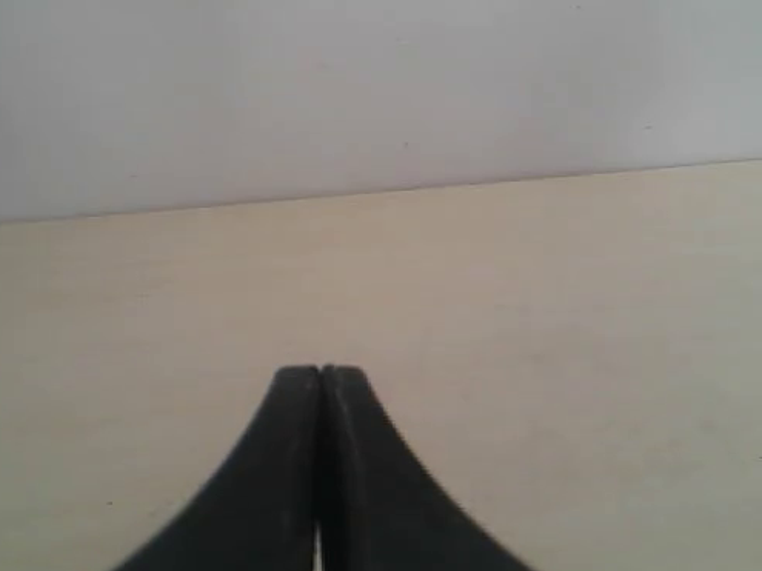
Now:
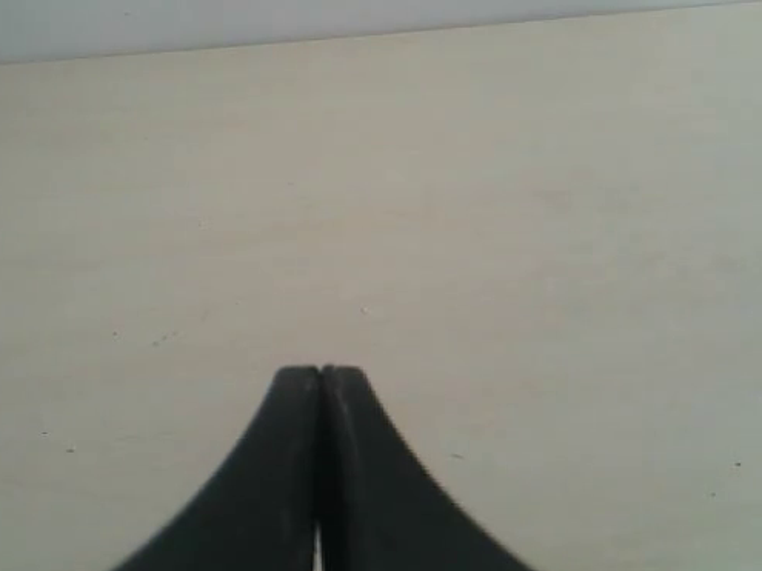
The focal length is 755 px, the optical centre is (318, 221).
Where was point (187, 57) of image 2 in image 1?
[189, 214]
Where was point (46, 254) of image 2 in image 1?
[46, 416]
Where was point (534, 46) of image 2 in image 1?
[518, 206]
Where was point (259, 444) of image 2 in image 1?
on the gripper
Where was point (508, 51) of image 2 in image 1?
[494, 210]
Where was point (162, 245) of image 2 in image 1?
[160, 406]
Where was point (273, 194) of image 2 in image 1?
[269, 353]
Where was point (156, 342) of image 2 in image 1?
[151, 510]
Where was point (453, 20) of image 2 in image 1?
[441, 180]
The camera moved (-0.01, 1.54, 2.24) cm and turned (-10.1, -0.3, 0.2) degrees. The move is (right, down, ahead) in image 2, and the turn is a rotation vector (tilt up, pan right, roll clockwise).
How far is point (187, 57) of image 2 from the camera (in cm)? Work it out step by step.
Same point in image 1: (189, 214)
Lens distortion: small
Corrected for the turn = (189, 214) rotated by (10.1, 0.3, -0.2) degrees = (191, 80)
Disparity in y = 80 − 57 = 23 px
Pixels from centre = 80 − 221 = -141 px
Depth = (focal length × move down − pixels from centre × move ahead) ÷ disparity = (755 × 1.54 − (-141) × 2.24) ÷ 23 = (1162.7 − (-315.84)) ÷ 23 = 1478.54 ÷ 23 = 64.3 cm
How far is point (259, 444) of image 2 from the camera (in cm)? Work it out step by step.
Same point in image 1: it moves with the camera, so can't triangulate
Estimated depth ≈ 9.1 cm
